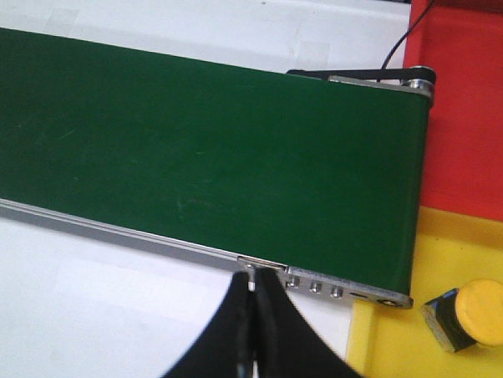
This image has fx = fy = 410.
> To push the yellow button at (488, 305) off the nearer of the photo's left and right edges, which side of it do I poke, left or right?
1) right
2) left
2)
> Where would you grab the red tray at (467, 39), its right or left side, to pull it out toward the nearest side edge of the image?
1) left
2) right
2)
> Is the gripper's left side, from the camera's view, the side facing the yellow button at (488, 305)?
1) yes
2) no
2)
